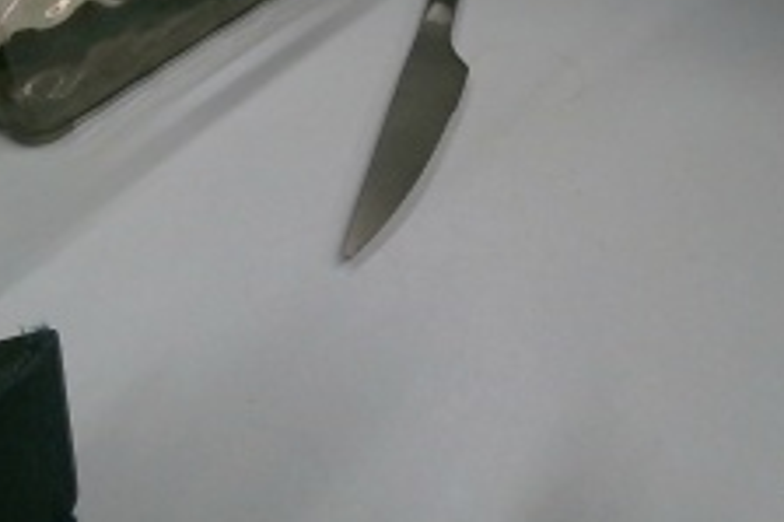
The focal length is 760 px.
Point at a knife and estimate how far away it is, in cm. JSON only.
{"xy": [435, 71], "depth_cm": 25.5}
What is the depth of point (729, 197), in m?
0.23
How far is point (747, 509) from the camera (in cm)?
16.2
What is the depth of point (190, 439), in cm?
16.2
